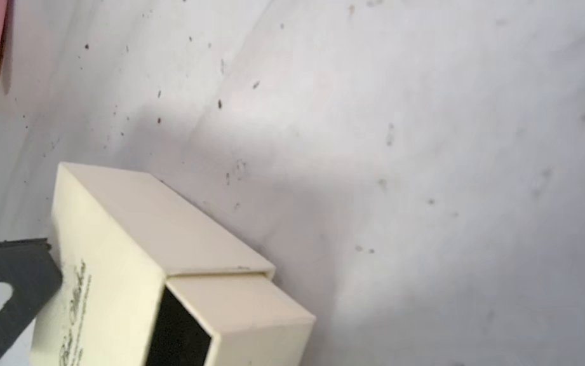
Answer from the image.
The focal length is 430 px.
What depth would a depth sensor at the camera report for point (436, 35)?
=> About 9.6 cm
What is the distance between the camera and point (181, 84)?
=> About 15.2 cm
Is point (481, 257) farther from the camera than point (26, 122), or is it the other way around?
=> Point (26, 122)
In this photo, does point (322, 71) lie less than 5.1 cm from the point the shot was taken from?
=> No
